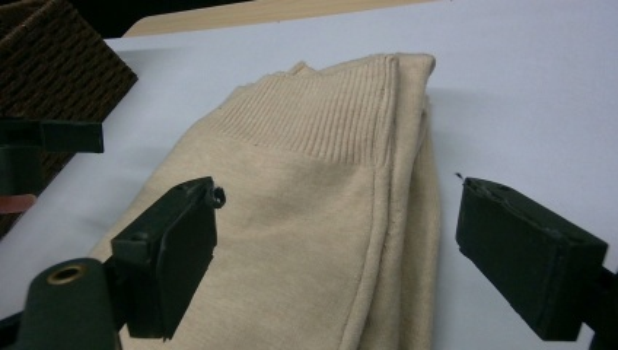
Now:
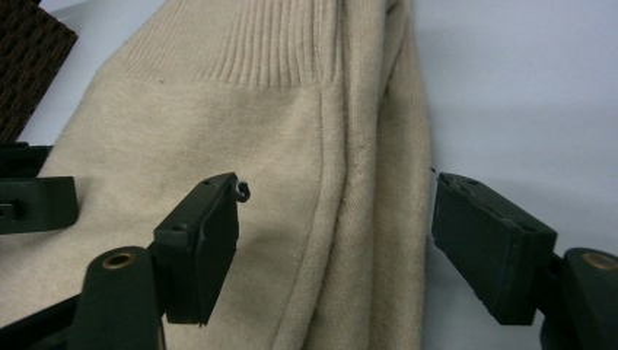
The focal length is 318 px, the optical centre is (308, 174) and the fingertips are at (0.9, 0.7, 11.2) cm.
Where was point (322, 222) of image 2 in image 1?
[373, 256]
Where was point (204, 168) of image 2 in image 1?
[284, 210]
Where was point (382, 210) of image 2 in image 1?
[405, 255]
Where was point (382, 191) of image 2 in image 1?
[406, 242]
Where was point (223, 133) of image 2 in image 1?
[302, 188]
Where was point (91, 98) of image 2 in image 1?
[191, 146]
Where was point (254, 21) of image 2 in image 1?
[333, 117]
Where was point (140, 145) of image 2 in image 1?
[238, 188]
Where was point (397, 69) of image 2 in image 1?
[418, 158]
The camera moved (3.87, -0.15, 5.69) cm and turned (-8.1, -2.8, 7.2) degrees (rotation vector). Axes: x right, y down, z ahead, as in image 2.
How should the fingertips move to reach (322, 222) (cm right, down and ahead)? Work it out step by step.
Same point in image 1: (373, 256)
Lens distortion: small
Corrected for the turn = (373, 256) rotated by (8.1, 2.8, -7.2) degrees = (394, 201)
Parallax in x = 394 − 322 = 72 px
Pixels from centre = 394 − 308 = 86 px
Depth = (focal length × move right − pixels from centre × move ahead) / parallax = (318 × 3.87 − 86 × 5.69) / 72 = (1230.66 − 489.34) / 72 = 741.32 / 72 = 10.3 cm
Right of the camera = (x − centre x) × depth / focal length = (322 − 308) × 10.3 / 318 = 0.5 cm
Down from the camera = (y − centre y) × depth / focal length = (222 − 174) × 10.3 / 318 = 1.6 cm
Offset = (right, down, depth) − fingertips = (0.5, 1.6, 10.3) − (0.9, 0.7, 11.2) = (-0.4, 0.9, -0.9) cm
Between the fingers? yes
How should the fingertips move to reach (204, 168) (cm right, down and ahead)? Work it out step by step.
Same point in image 1: (284, 210)
Lens distortion: small
Corrected for the turn = (284, 210) rotated by (8.1, 2.8, -7.2) degrees = (302, 167)
Parallax in x = 302 − 204 = 98 px
Pixels from centre = 302 − 308 = -6 px
Depth = (focal length × move right − pixels from centre × move ahead) / parallax = (318 × 3.87 − (-6) × 5.69) / 98 = (1230.66 − (-34.14)) / 98 = 1264.8 / 98 = 12.9 cm
Right of the camera = (x − centre x) × depth / focal length = (204 − 308) × 12.9 / 318 = -4.2 cm
Down from the camera = (y − centre y) × depth / focal length = (168 − 174) × 12.9 / 318 = -0.2 cm
Offset = (right, down, depth) − fingertips = (-4.2, -0.2, 12.9) − (0.9, 0.7, 11.2) = (-5.1, -0.9, 1.7) cm
Between the fingers? no
